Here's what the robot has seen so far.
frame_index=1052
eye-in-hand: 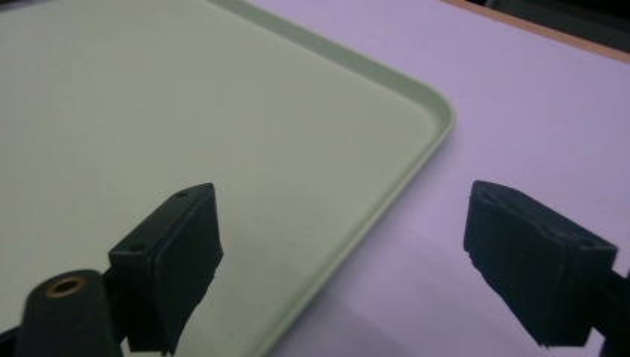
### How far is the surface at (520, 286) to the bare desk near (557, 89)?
about 26.3 cm

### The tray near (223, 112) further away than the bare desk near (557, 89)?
no

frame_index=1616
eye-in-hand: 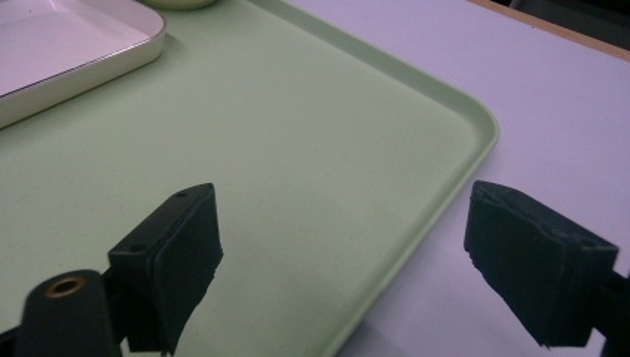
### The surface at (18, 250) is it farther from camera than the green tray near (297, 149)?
no

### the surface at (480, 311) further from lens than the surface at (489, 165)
no

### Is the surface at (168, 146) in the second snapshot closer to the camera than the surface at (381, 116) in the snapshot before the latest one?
yes

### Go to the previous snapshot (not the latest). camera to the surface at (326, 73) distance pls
about 23.7 cm

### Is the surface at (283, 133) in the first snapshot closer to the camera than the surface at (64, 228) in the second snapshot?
no

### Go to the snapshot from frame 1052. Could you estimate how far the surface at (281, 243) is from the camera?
about 14.3 cm

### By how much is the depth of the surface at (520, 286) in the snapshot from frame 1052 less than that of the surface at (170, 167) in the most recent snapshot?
9.0 cm

